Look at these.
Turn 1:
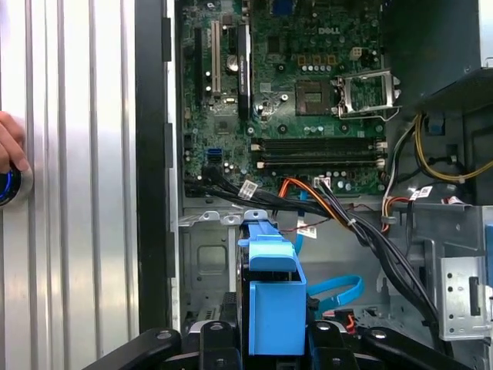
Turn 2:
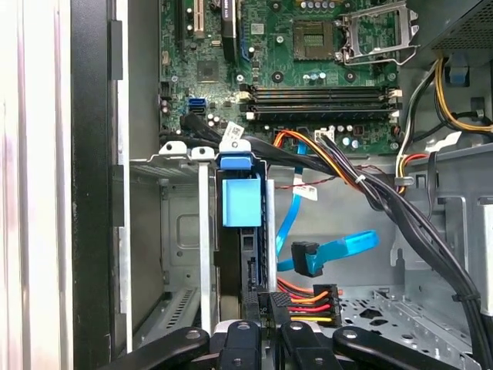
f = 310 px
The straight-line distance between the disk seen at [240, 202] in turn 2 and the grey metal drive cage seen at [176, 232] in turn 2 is 7 inches.
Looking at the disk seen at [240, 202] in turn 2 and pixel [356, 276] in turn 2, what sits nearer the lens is the disk seen at [240, 202] in turn 2.
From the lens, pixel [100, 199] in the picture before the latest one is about 15 inches away.
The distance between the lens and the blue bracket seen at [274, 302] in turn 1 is 4 inches.
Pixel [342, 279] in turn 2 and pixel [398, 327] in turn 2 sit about 3 inches from each other.
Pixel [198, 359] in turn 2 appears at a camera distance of 4 inches.
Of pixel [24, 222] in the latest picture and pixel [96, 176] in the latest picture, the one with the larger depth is pixel [24, 222] in the latest picture.
